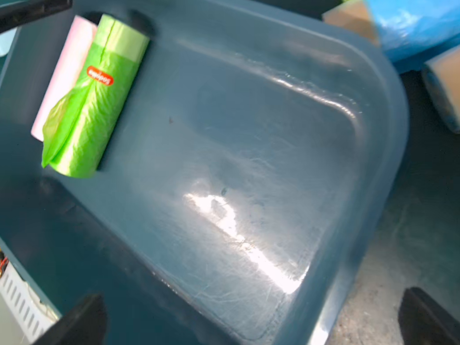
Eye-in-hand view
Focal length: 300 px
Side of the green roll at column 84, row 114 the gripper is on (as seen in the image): right
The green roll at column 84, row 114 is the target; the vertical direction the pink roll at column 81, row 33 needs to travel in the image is down.
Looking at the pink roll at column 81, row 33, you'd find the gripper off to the right in this shot.
